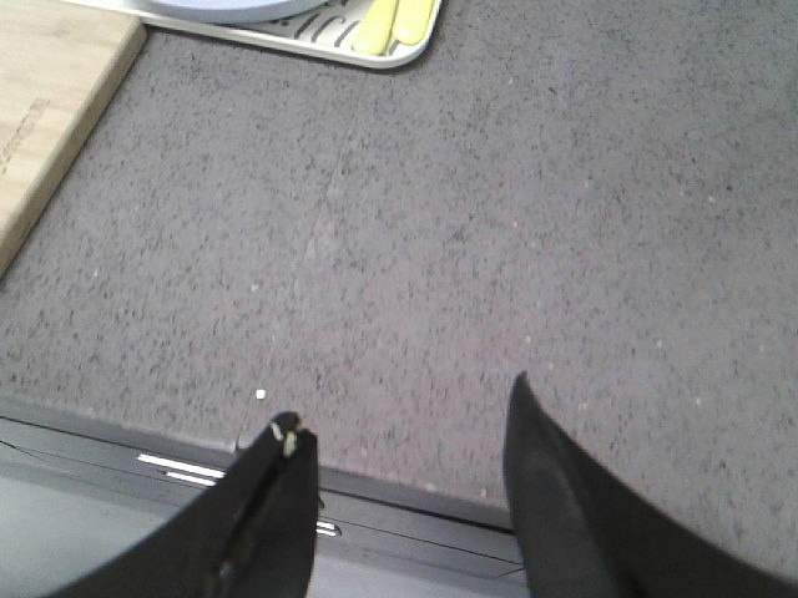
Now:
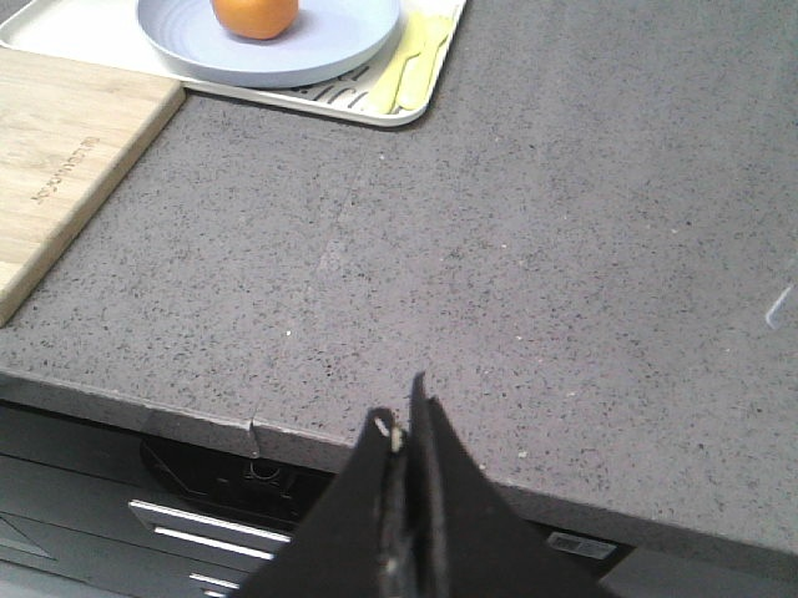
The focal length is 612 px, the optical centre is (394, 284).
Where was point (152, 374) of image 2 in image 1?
[128, 389]
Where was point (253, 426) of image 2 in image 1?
[239, 449]
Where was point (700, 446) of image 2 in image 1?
[721, 465]
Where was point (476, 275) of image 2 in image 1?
[483, 262]
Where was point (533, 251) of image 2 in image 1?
[547, 229]
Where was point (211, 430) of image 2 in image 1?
[194, 451]
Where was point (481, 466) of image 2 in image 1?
[483, 492]
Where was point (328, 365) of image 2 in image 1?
[318, 376]
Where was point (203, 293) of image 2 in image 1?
[179, 291]
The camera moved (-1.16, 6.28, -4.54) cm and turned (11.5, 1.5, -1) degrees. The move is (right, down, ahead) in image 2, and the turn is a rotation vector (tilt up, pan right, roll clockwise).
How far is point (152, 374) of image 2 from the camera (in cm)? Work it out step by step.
Match in image 1: (128, 389)
Lens distortion: small
Corrected for the turn = (128, 389) rotated by (-11.5, -1.5, 1) degrees = (90, 519)
Parallax in y = 519 - 374 = 145 px
Pixels from centre = 519 - 284 = 235 px
Depth = (focal length * move down - pixels from centre * move ahead) / parallax = (612 * 6.28 - 235 * (-4.54)) / 145 = (3843.36 - (-1066.9)) / 145 = 4910.26 / 145 = 33.9 cm
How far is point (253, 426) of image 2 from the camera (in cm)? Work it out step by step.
Match in image 1: (239, 449)
Lens distortion: small
Corrected for the turn = (239, 449) rotated by (-11.5, -1.5, 1) degrees = (204, 589)
Parallax in y = 589 - 426 = 163 px
Pixels from centre = 589 - 284 = 305 px
Depth = (focal length * move down - pixels from centre * move ahead) / parallax = (612 * 6.28 - 305 * (-4.54)) / 163 = (3843.36 - (-1384.7)) / 163 = 5228.06 / 163 = 32.1 cm
